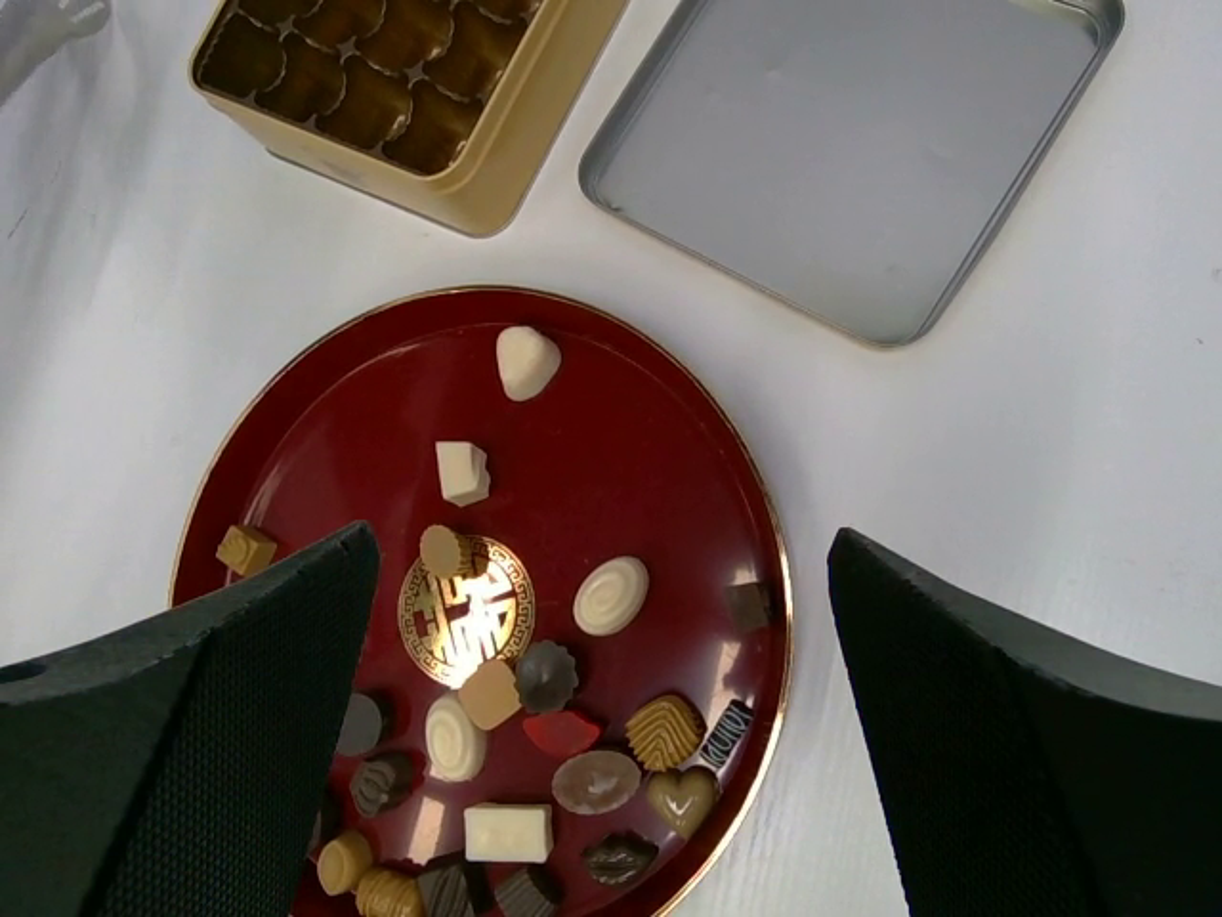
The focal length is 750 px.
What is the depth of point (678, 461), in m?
0.335
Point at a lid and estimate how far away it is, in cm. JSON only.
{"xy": [860, 153], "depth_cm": 34.2}
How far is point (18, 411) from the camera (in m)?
0.452
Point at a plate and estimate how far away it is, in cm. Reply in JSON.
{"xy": [631, 421], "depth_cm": 34.5}
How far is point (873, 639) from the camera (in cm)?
12.6
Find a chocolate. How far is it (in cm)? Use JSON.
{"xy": [611, 593], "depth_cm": 32.2}
